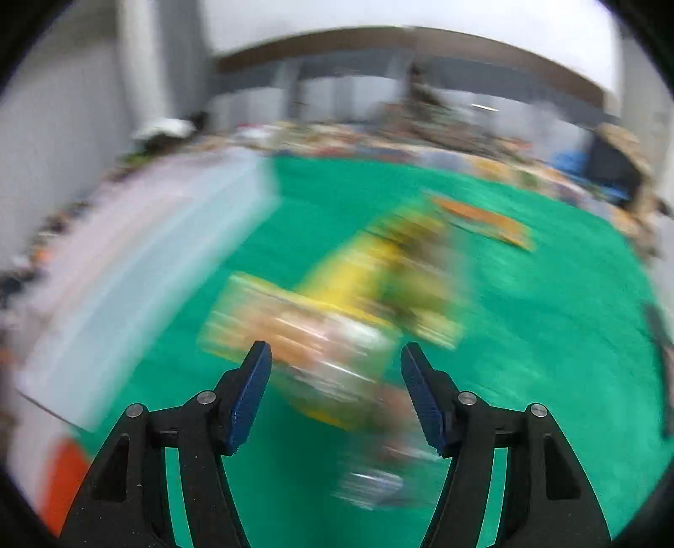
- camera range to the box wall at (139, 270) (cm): 24.7
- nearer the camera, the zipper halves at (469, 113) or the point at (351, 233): not found
